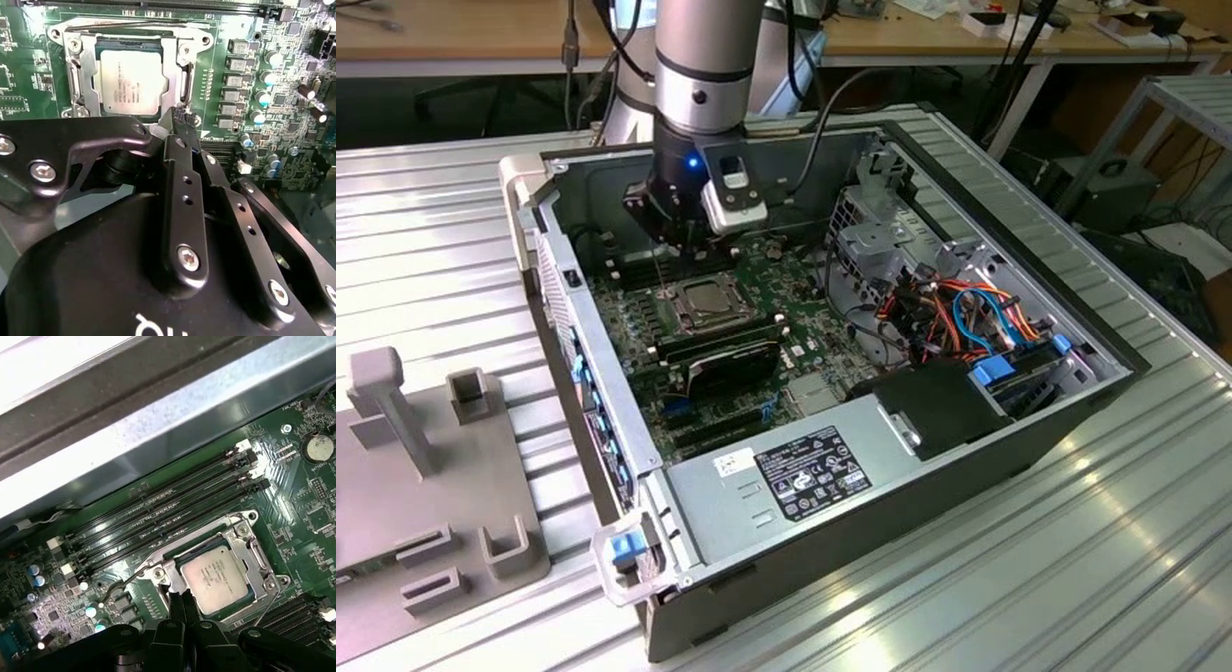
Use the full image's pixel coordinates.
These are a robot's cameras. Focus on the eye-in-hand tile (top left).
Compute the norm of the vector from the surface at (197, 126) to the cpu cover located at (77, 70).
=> roughly 3.7 inches
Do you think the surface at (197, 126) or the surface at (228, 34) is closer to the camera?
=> the surface at (228, 34)
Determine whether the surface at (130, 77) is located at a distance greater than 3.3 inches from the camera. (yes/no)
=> yes
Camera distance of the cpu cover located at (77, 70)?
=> roughly 7.0 inches
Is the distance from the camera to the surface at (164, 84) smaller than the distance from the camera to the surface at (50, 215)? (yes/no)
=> no
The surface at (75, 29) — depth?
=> roughly 6.5 inches
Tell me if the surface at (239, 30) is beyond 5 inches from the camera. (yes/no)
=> yes
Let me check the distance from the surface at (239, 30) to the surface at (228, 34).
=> roughly 0.3 inches
